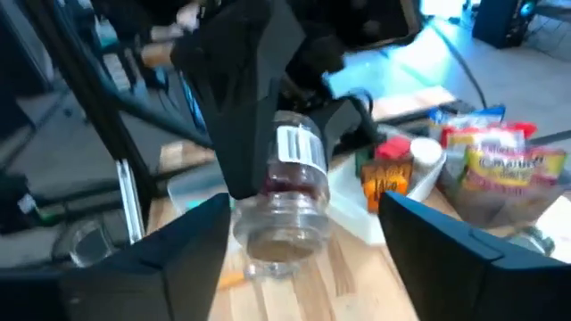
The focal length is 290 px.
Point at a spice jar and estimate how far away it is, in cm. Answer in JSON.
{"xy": [282, 226], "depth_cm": 9.4}
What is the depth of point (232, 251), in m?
0.470
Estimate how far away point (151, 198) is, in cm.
57.7
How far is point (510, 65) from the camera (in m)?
2.610
